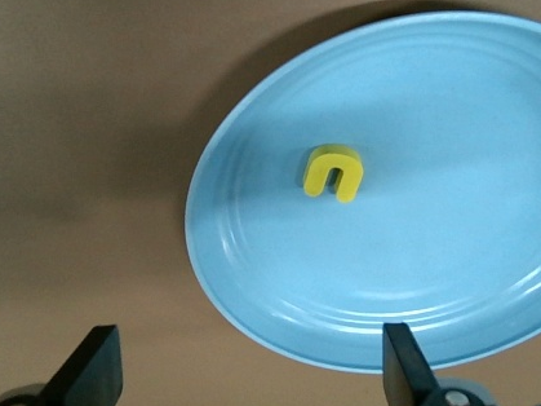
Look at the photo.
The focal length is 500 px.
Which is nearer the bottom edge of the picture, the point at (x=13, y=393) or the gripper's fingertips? The point at (x=13, y=393).
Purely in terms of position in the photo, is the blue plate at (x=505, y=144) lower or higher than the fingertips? Higher.
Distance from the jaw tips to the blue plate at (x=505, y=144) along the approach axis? 5.7 centimeters.
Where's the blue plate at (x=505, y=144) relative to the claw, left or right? Right.
